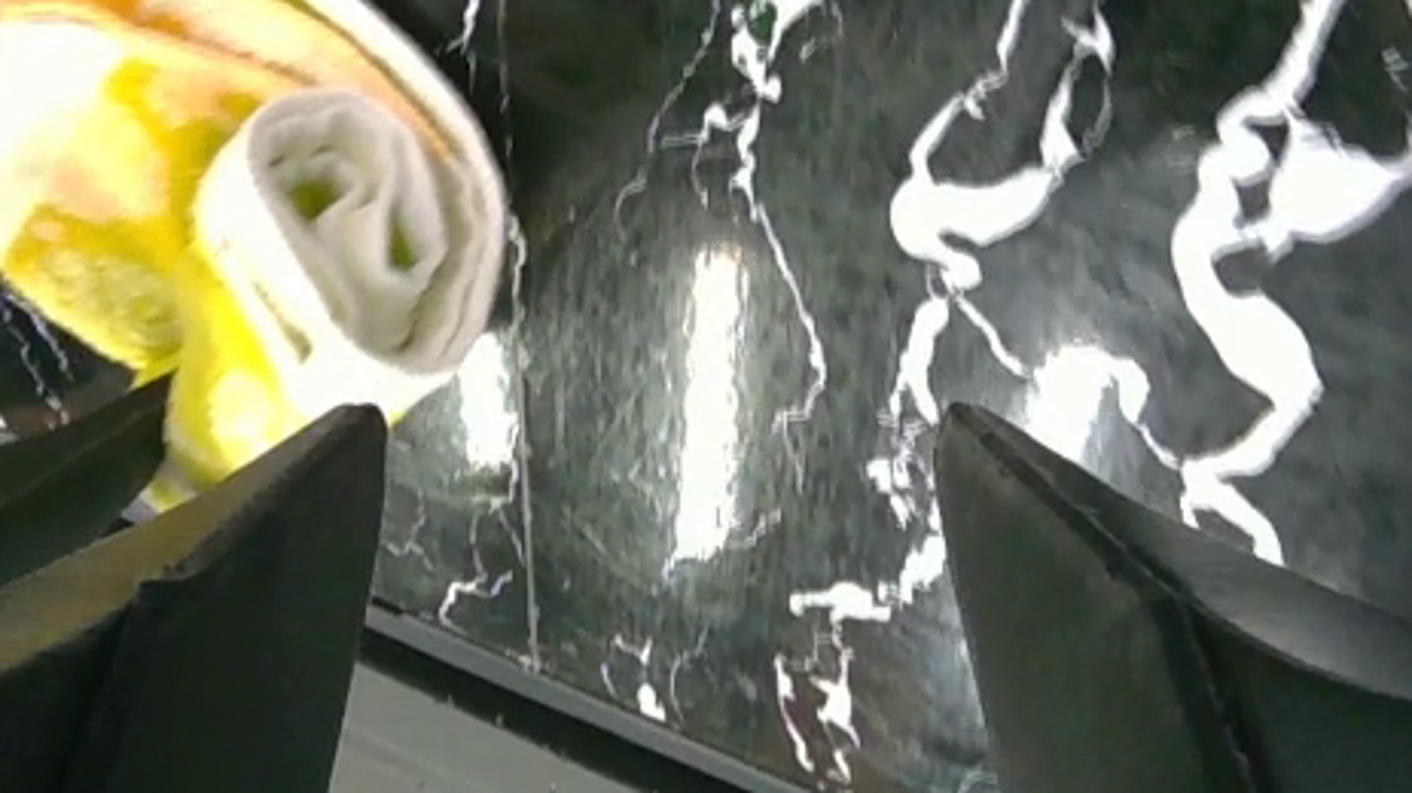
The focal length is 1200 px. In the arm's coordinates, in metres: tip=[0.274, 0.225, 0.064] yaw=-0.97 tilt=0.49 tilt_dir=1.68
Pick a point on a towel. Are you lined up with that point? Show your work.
Towel: at (309, 150)
Going straight down, the gripper lands at: (806, 213)
Error right in the picture ≈ -0.075 m
Error up in the picture ≈ 0.007 m
Picture right, in the arm's axes = (cos(yaw), sin(yaw)) = (cos(-0.97), sin(-0.97)) = (0.565, -0.825)
Picture up, in the arm's axes = (-sin(yaw), cos(yaw)) = (0.825, 0.565)
Move = error right × picture right + error up × picture up = -0.075 × (0.565, -0.825) + 0.007 × (0.825, 0.565) = (-0.037, 0.066) m
Target = tip + move = (0.274, 0.225) + (-0.037, 0.066) = (0.237, 0.291) m
Length of the move = √((-0.037)² + 0.066²) = 0.076 m
Lined up (within 0.02 m)? 0.076 ≥ 0.02, so no
